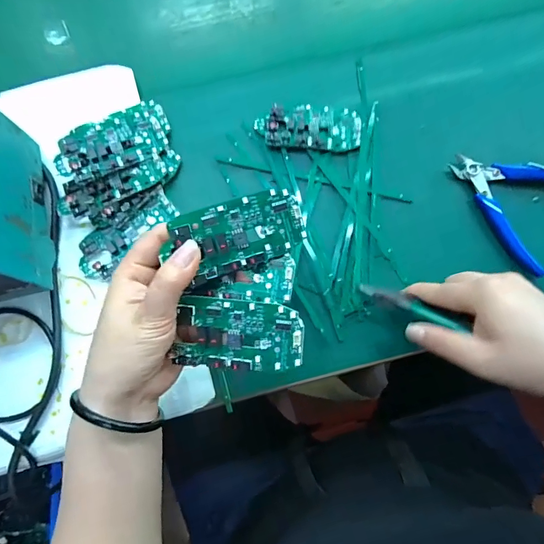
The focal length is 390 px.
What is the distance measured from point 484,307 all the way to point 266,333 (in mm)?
147

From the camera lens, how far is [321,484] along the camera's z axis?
1.188 feet

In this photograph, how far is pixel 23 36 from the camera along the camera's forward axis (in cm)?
70.9

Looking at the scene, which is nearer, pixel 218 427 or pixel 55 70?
pixel 218 427

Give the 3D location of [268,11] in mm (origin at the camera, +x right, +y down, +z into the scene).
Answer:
(-3, -279, 430)

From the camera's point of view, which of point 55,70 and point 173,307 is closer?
point 173,307

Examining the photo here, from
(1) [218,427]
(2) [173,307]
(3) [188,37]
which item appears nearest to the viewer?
(2) [173,307]

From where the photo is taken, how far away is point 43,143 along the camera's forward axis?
36.7 centimetres

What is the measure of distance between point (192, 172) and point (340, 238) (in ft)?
0.497

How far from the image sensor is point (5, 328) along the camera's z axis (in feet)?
1.122

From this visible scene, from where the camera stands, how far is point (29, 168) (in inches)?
13.42

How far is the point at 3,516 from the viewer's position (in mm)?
505

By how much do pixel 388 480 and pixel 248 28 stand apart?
0.477 m

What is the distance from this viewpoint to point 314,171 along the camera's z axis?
37.3 cm

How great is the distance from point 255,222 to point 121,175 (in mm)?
163

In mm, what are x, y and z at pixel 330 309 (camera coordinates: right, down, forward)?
(51, 33, 346)

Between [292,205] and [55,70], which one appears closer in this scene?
[292,205]

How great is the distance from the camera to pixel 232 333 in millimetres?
258

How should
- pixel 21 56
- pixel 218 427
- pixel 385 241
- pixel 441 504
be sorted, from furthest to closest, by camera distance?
pixel 21 56 > pixel 218 427 > pixel 385 241 > pixel 441 504

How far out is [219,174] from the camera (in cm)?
37.5

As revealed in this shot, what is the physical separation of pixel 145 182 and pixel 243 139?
0.336 ft

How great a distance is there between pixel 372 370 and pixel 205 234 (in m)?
0.292

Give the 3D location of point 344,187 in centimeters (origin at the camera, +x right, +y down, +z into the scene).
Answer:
(6.7, -7.8, 36.8)
